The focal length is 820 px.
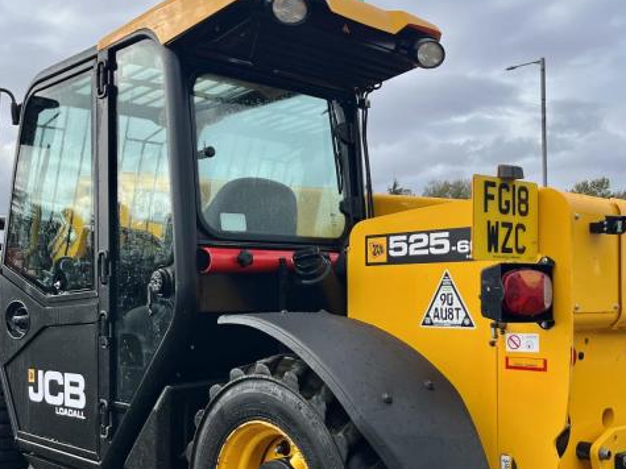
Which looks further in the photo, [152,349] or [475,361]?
[152,349]

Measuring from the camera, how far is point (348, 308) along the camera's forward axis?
3543 millimetres

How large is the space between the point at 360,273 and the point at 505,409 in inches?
34.4

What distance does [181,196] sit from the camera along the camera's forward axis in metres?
3.50

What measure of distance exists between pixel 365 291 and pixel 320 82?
124 centimetres

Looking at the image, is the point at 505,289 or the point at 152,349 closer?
the point at 505,289

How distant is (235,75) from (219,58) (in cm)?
12

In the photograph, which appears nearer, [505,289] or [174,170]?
[505,289]

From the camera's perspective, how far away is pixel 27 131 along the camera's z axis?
4.65m

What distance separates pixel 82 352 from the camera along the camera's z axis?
12.9 feet

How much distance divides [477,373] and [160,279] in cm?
139

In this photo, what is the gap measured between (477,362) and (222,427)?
3.26 ft

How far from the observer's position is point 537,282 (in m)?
2.84

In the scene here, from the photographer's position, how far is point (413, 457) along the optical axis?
2.67 metres

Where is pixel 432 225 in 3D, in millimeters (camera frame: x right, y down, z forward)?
(458, -31, 3197)

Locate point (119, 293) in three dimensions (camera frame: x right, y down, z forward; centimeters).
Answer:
(-91, 27, 378)

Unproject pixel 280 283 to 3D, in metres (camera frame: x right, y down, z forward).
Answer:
(-0.15, 0.22, 3.65)

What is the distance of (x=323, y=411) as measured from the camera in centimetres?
279

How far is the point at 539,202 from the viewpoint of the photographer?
9.81ft

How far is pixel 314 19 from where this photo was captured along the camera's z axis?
11.9ft

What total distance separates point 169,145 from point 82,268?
2.89 feet
